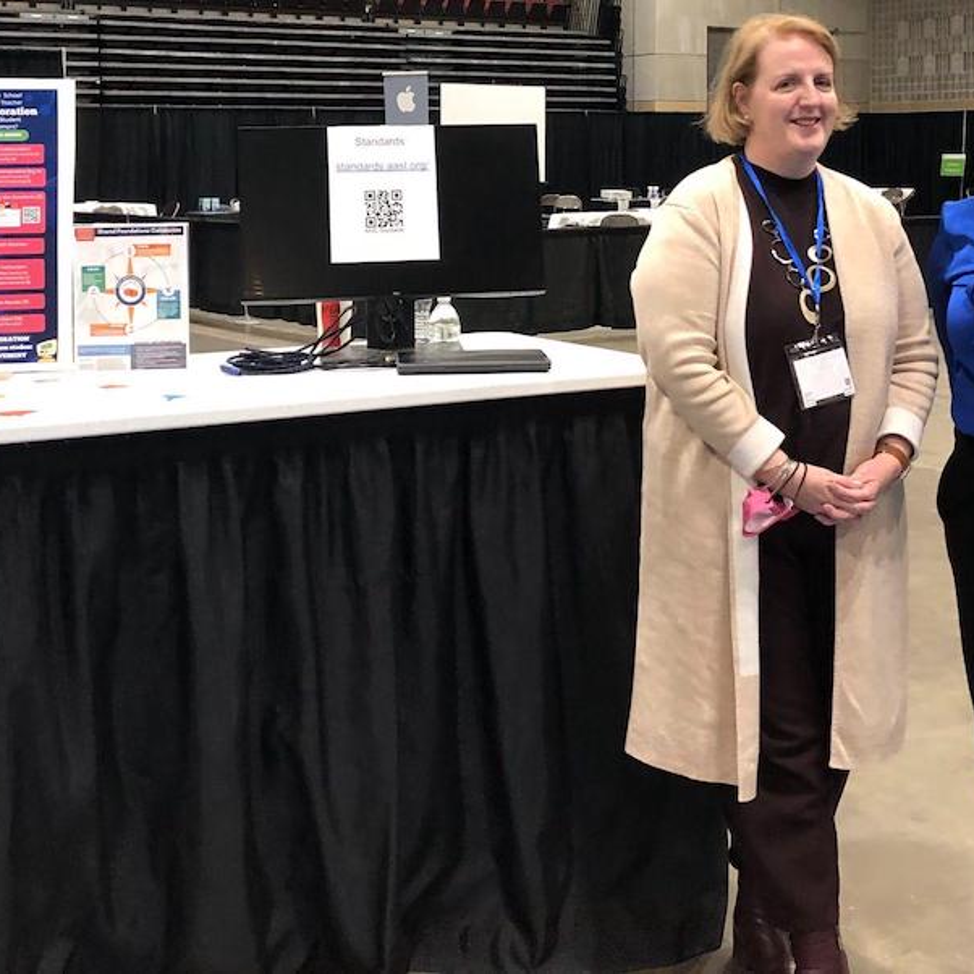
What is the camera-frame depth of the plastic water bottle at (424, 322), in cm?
270.5
